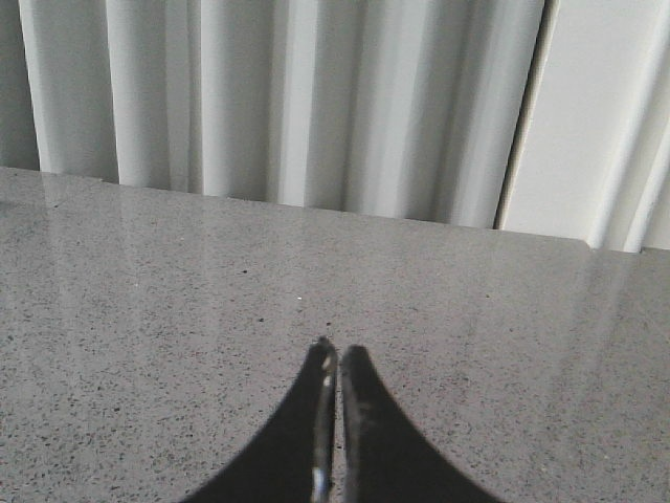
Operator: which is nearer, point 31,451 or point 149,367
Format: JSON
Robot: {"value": "point 31,451"}
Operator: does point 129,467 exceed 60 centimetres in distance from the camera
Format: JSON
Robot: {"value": false}
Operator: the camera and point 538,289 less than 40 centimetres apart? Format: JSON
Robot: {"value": false}
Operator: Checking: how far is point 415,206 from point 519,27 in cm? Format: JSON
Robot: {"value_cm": 25.7}
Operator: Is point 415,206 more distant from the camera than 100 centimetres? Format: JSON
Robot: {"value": false}
